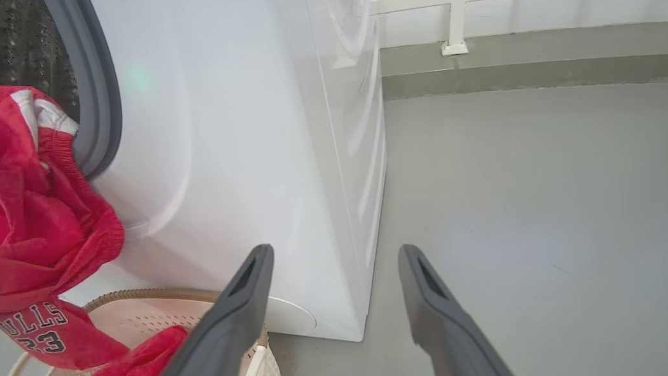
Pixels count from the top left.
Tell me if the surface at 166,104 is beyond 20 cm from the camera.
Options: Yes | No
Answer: Yes
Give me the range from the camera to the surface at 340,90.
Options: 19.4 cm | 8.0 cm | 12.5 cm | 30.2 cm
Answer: 30.2 cm
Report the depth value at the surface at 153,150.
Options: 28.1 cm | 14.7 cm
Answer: 28.1 cm
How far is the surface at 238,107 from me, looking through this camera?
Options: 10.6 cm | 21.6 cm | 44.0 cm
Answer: 21.6 cm
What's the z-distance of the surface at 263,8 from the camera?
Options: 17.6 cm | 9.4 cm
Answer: 17.6 cm
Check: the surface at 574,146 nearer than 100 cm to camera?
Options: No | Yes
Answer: Yes
